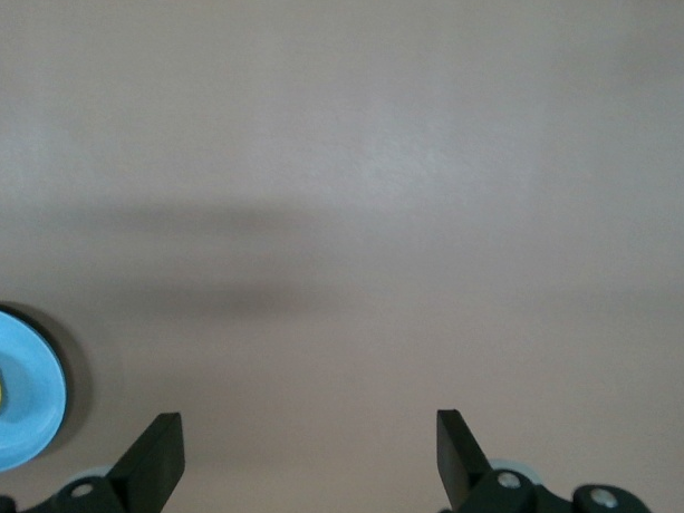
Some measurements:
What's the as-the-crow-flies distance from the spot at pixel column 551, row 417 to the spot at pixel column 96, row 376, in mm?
About 560 millimeters.
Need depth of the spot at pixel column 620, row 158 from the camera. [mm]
About 492 millimeters.
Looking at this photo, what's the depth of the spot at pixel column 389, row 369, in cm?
About 52.0 centimeters.
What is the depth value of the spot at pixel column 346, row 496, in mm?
About 545 millimeters.
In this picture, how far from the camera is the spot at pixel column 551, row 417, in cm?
About 54.0 centimeters.
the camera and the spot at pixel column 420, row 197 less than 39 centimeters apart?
No.
